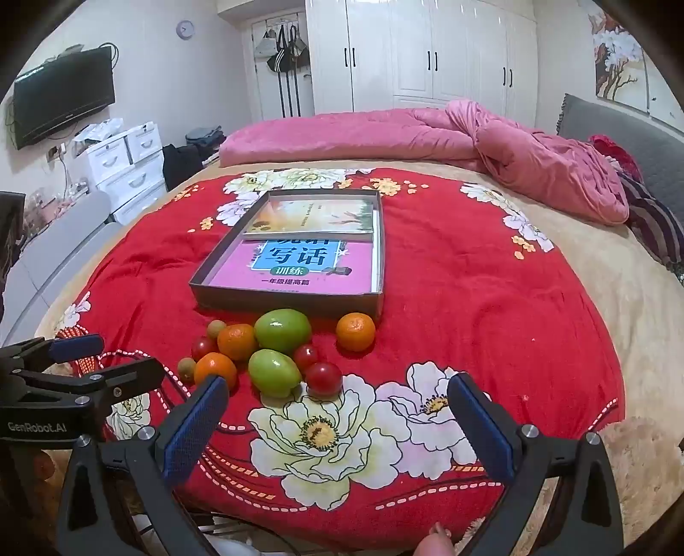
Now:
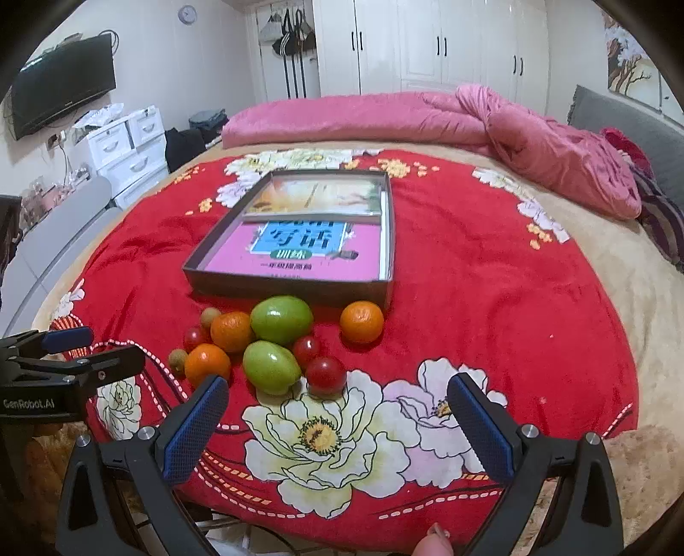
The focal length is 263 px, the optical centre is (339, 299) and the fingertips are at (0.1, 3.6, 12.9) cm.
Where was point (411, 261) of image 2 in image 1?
[401, 276]
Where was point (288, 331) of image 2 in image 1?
[289, 340]
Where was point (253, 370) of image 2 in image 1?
[258, 375]
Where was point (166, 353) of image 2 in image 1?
[176, 361]
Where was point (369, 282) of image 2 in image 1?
[362, 296]
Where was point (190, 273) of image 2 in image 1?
[196, 288]
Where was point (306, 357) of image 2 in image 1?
[306, 363]
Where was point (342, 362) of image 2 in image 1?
[338, 367]
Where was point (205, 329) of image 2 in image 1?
[212, 340]
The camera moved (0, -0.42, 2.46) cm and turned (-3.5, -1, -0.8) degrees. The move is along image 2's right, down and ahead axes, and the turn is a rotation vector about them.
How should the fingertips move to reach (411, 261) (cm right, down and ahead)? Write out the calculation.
In image 1: (401, 276)
Lens distortion: small
With the camera's turn undone = (401, 276) rotated by (3.5, 1, 0.8) degrees = (407, 260)
Parallax in x = 407 − 411 = -4 px, too small to triangulate
Depth ≈ 28.8 cm
Right of the camera ≈ 8.2 cm
Down from the camera ≈ -4.3 cm
From the fingertips = (right, down, depth) − fingertips = (8.2, -4.3, 28.8) − (0.1, 3.6, 12.9) = (8.1, -7.9, 15.9) cm
Between the fingers? no
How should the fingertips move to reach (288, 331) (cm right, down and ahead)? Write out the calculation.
In image 1: (289, 340)
Lens distortion: small
With the camera's turn undone = (289, 340) rotated by (3.5, 1, 0.8) degrees = (294, 323)
Parallax in y = 323 − 331 = -8 px, too small to triangulate
Depth ≈ 21.7 cm
Right of the camera = (x − centre x) × depth ÷ focal length = (288 − 339) × 21.7 ÷ 263 = -4.2 cm
Down from the camera = (y − centre y) × depth ÷ focal length = (331 − 299) × 21.7 ÷ 263 = 2.6 cm
From the fingertips = (right, down, depth) − fingertips = (-4.2, 2.6, 21.7) − (0.1, 3.6, 12.9) = (-4.3, -1.0, 8.8) cm
Between the fingers? no
